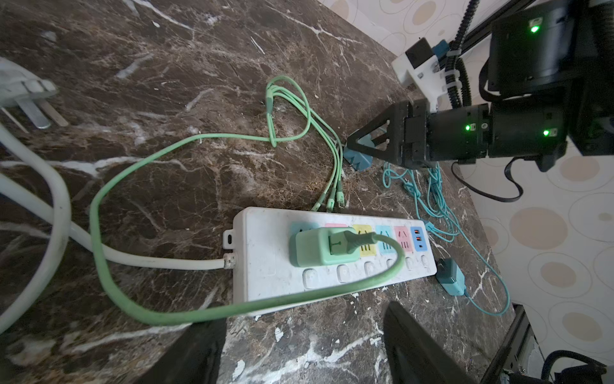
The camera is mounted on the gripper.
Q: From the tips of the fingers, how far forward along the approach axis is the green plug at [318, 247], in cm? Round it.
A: 6 cm
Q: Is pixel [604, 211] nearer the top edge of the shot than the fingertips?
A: yes
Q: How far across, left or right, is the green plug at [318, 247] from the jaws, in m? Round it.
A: right: 0.01 m
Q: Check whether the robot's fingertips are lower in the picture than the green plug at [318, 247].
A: yes
